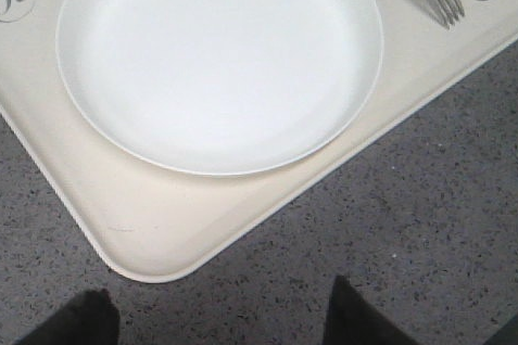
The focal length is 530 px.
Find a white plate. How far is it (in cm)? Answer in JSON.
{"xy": [218, 74], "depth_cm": 31.4}
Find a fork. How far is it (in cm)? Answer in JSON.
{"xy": [451, 4], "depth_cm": 33.2}
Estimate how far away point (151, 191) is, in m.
0.286
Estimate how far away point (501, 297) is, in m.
0.266
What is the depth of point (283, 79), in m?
0.312
